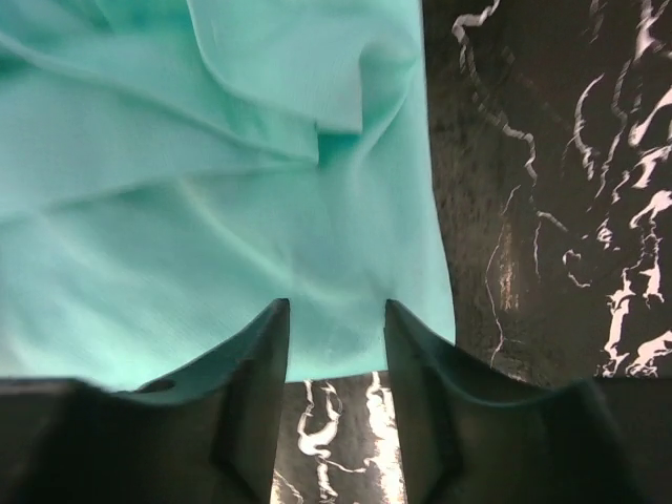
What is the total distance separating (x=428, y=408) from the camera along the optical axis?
2.88 inches

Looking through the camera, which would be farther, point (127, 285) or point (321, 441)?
point (321, 441)

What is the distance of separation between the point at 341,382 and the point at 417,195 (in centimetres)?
10.2

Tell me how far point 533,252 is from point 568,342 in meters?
0.056

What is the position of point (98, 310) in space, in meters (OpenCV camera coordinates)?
(-0.097, 0.022, 0.164)

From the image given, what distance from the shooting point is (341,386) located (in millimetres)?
206

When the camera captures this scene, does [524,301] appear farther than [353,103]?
Yes

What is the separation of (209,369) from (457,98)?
13.5 cm

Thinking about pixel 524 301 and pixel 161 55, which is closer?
pixel 161 55

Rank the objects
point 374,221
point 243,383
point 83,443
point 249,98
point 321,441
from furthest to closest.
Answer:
point 321,441 > point 374,221 > point 249,98 > point 243,383 > point 83,443

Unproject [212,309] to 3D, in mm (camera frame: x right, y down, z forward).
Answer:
(-51, 21, 166)

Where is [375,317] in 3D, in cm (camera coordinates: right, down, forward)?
(1.5, 2.5, 17.1)

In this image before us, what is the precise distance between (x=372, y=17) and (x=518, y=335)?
155 millimetres

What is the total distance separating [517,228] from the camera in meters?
0.181

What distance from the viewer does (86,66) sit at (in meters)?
0.138

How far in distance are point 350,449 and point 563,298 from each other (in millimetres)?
135

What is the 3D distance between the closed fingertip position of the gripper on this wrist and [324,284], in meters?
0.020

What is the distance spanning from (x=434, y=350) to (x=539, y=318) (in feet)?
0.418

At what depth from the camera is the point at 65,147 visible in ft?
0.480

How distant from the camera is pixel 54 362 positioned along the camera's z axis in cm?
17.8

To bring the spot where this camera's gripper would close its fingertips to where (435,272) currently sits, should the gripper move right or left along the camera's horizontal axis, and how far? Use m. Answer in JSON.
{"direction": "right", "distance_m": 0.041}

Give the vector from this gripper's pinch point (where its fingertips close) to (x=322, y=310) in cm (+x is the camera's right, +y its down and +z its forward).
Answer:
(-0.5, 0.3, 2.0)

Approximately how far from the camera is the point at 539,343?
20.4 centimetres

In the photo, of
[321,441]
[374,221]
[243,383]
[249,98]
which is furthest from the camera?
[321,441]

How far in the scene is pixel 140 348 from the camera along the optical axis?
167mm

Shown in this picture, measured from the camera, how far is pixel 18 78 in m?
0.140

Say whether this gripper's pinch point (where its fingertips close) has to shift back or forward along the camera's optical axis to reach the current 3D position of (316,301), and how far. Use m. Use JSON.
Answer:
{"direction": "forward", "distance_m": 0.019}
